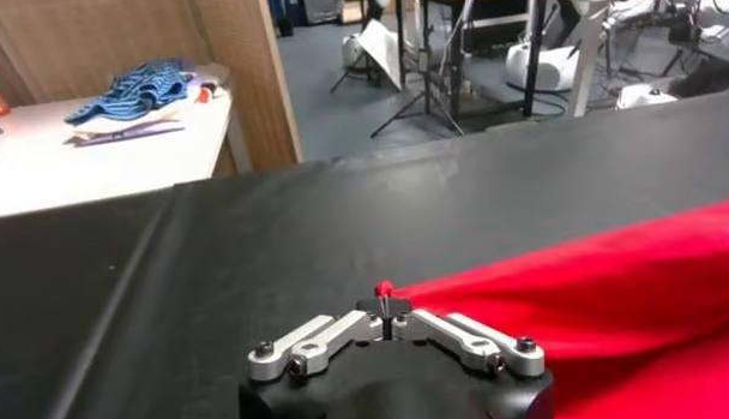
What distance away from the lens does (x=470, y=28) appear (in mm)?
3624

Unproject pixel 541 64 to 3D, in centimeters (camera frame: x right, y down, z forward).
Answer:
(117.0, -95.7, 258.2)

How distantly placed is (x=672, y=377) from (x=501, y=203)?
23.8 centimetres

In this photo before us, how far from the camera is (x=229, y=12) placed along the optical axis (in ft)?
3.09

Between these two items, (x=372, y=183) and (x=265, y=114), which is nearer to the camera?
(x=372, y=183)

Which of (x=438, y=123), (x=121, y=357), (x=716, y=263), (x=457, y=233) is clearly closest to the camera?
(x=716, y=263)

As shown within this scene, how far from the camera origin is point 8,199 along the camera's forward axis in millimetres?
597

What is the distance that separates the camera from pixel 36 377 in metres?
0.32

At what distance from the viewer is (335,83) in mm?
3436

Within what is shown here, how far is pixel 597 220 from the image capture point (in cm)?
41.0

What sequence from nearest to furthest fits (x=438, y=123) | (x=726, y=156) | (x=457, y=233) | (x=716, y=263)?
(x=716, y=263) < (x=457, y=233) < (x=726, y=156) < (x=438, y=123)

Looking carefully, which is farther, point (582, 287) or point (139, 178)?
point (139, 178)

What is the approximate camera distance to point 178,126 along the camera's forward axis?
2.454ft

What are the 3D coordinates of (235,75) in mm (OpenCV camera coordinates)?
(-355, -369, 1085)

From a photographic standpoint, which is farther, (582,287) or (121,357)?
(121,357)

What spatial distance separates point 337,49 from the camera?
14.254 feet

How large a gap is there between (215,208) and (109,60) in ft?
3.04

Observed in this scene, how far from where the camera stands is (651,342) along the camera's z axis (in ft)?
0.78

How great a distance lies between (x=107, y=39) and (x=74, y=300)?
1.00 m

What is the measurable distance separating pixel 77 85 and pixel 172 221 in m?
0.93

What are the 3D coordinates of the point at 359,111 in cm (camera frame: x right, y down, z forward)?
(-3.8, -71.1, 286.0)

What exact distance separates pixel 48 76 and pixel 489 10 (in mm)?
3530

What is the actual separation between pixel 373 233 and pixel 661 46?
154.35 inches
